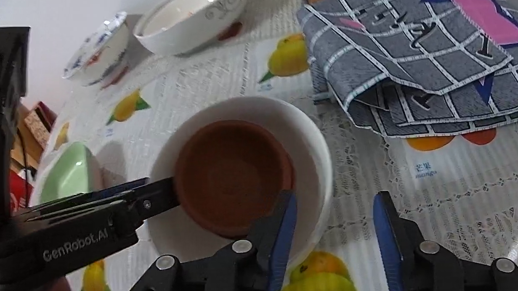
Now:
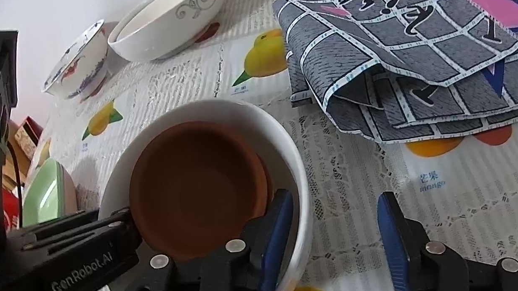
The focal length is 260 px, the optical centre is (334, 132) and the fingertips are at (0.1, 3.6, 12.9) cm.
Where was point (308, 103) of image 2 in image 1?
[327, 102]
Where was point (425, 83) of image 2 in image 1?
[423, 92]
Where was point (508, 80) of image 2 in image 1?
[495, 91]
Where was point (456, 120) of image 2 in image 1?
[448, 122]
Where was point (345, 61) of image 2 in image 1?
[362, 73]
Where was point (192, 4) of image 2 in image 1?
[220, 6]
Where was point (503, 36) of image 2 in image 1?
[495, 52]
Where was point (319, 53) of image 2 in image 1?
[341, 64]
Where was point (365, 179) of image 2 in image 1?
[372, 166]
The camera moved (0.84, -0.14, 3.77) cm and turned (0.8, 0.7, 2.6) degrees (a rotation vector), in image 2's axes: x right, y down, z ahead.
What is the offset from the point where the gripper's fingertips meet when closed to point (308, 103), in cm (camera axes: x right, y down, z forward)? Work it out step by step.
In image 1: (327, 102)
Lens distortion: small
With the camera's turn undone = (327, 102) rotated by (-0.8, -0.7, -2.6) degrees = (323, 106)
Shift in x = 323 - 308 = 15 px
Pixels from centre = 323 - 334 = -11 px
Depth = (focal length * move right - pixels from centre * move ahead) / shift = (260 * 0.84 - (-11) * 3.77) / 15 = (218.4 - (-41.47)) / 15 = 259.87 / 15 = 17.3 cm
Right of the camera = (x - centre x) * depth / focal length = (308 - 334) * 17.3 / 260 = -1.7 cm
Down from the camera = (y - centre y) * depth / focal length = (103 - 132) * 17.3 / 260 = -1.9 cm
From the fingertips = (right, down, depth) - fingertips = (-1.7, -1.9, 17.3) - (0.1, 3.6, 12.9) = (-1.8, -5.5, 4.4) cm
Would closing now pinch that exact spot? no
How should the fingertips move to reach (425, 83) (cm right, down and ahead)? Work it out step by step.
In image 1: (423, 92)
Lens distortion: small
With the camera's turn undone = (423, 92) rotated by (-0.8, -0.7, -2.6) degrees = (417, 92)
Shift in y = 92 - 83 = 9 px, too small to triangulate
Depth by eye: about 15.6 cm
Right of the camera: about 5.8 cm
Down from the camera: about -3.1 cm
From the fingertips = (right, down, depth) - fingertips = (5.8, -3.1, 15.6) - (0.1, 3.6, 12.9) = (5.7, -6.7, 2.7) cm
Would closing now pinch that exact spot? no
